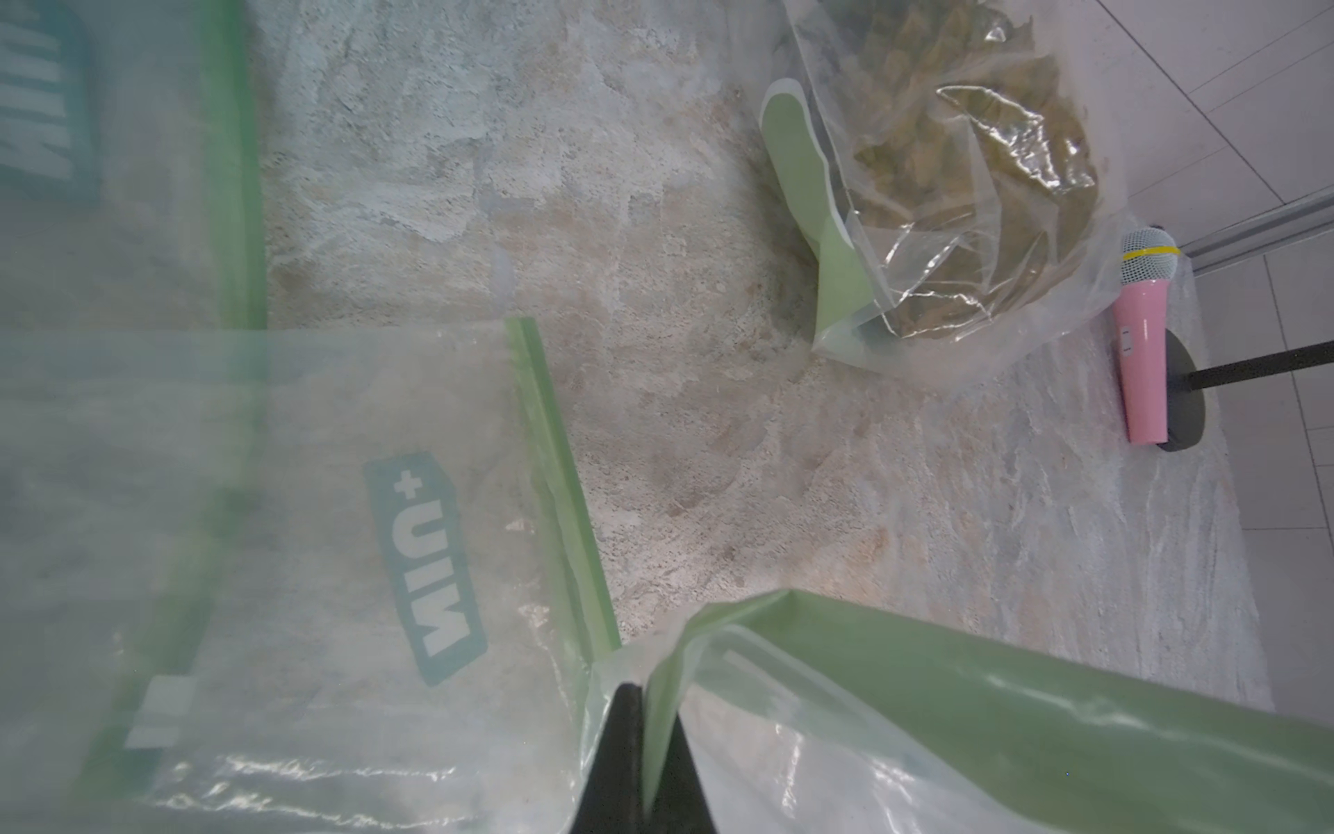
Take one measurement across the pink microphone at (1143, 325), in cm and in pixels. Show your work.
Real span ~ 17.8 cm
Opposite edges: (1135, 443), (1150, 228)
Span in the image = sqrt((1150 - 1135)**2 + (443 - 228)**2) = 216 px
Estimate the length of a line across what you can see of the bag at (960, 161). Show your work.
Real span ~ 13.7 cm
Opposite edges: (791, 209), (1102, 121)
Span in the image = sqrt((1102 - 791)**2 + (209 - 121)**2) = 323 px
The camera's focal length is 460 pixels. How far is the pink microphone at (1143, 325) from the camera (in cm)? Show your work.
Distance = focal length * real span / span in the image = 460 * 17.8 / 216 = 37.9 cm
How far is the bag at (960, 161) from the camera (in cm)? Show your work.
Distance = focal length * real span / span in the image = 460 * 13.7 / 323 = 19.5 cm
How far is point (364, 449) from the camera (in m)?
0.15
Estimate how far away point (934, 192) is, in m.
0.18
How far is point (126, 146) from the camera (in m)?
0.14
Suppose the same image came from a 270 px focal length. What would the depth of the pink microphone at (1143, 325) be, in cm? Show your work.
Distance = focal length * real span / span in the image = 270 * 17.8 / 216 = 22.2 cm
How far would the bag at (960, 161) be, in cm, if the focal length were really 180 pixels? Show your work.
Distance = focal length * real span / span in the image = 180 * 13.7 / 323 = 7.6 cm
